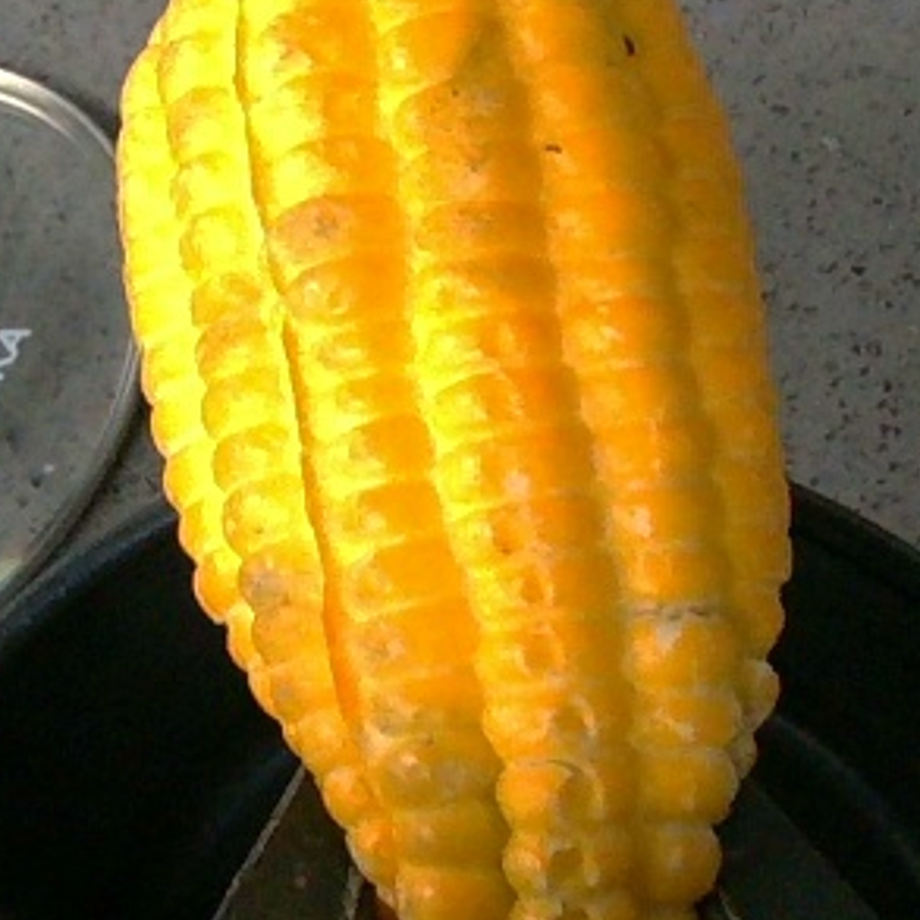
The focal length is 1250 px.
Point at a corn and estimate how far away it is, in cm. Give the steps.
Location: (444, 290)
Edge pixels: (200, 572), (782, 477)
Size in pixels = √((782 - 200)² + (572 - 477)²) = 590 px
Actual size ≈ 3.9 cm
Depth = focal length × actual size / size in pixels = 1250 × 3.9 / 590 = 8.3 cm
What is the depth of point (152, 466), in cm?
26.8
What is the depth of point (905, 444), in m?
0.235
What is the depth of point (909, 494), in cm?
23.1
